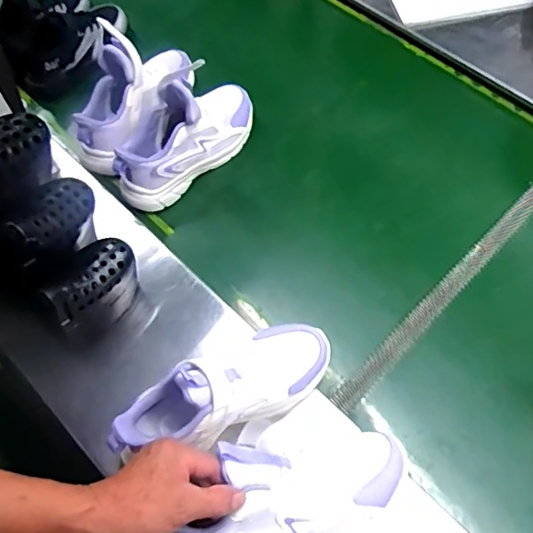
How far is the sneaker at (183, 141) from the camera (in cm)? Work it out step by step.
Edge pixels: (119, 187), (245, 89)
Physical size across the view ≈ 23.3 cm
Size in pixels = √((245 - 119)² + (187 - 89)²) = 160 px
Focal length ≈ 540 px
Distance = focal length · physical size / size in pixels = 540 · 23.3 / 160 = 78.6 cm
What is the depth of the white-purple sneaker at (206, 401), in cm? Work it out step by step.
Edge pixels: (109, 446), (330, 342)
Physical size across the view ≈ 25.8 cm
Size in pixels = √((330 - 109)² + (446 - 342)²) = 244 px
Distance = focal length · physical size / size in pixels = 540 · 25.8 / 244 = 57.1 cm
